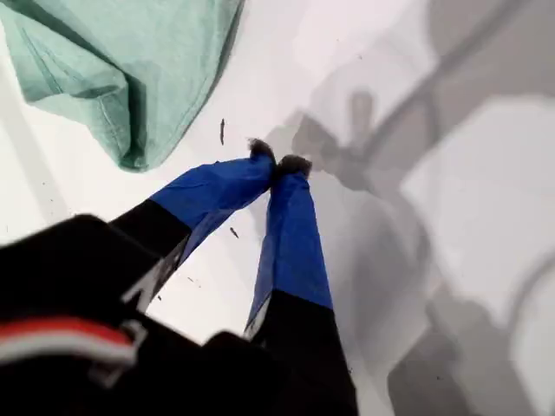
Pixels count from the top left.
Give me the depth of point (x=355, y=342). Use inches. around 8.1 in
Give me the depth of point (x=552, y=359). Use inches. around 6.3 in
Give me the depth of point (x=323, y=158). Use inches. around 7.5 in
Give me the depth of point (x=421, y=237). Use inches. around 6.9 in
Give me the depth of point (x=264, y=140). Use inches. around 8.1 in
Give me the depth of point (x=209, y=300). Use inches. around 10.1 in
